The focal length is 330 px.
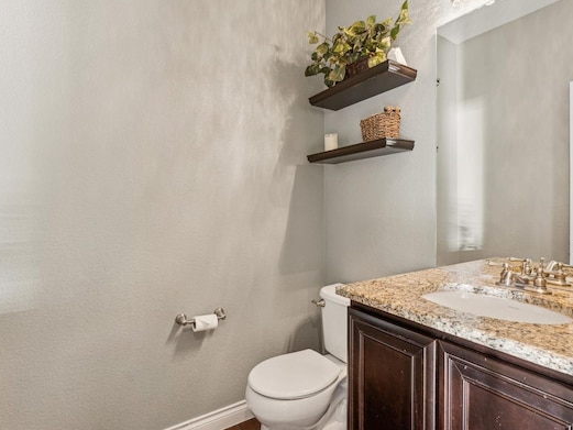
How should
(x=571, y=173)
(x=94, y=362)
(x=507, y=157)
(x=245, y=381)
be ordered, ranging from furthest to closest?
(x=245, y=381) > (x=94, y=362) > (x=507, y=157) > (x=571, y=173)

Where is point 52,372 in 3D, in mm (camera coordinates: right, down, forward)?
(-965, 651, 1447)

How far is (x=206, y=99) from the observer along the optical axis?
1.77 meters

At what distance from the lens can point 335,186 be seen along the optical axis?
83.6 inches

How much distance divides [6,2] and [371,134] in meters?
1.60

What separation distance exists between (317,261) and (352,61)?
3.97 feet

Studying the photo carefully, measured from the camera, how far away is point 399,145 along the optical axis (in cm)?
155

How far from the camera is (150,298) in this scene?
1.65 meters

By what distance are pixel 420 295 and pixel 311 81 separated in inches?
61.9

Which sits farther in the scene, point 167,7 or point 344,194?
point 344,194

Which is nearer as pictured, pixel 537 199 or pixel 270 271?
pixel 537 199

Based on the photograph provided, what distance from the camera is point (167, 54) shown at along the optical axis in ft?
5.49

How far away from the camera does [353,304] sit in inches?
44.4

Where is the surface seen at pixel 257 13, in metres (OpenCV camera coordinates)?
(-0.16, -1.14, 1.91)

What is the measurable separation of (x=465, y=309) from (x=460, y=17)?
1206mm

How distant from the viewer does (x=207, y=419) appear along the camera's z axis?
5.90ft

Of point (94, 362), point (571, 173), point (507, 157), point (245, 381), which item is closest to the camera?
point (571, 173)

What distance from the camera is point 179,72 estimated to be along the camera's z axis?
1.70m

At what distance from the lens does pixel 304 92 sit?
83.0 inches

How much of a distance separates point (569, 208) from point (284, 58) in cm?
164

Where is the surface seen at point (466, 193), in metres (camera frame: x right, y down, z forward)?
(0.77, -0.09, 1.36)

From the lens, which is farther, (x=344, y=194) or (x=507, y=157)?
(x=344, y=194)

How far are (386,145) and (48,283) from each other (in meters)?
1.57
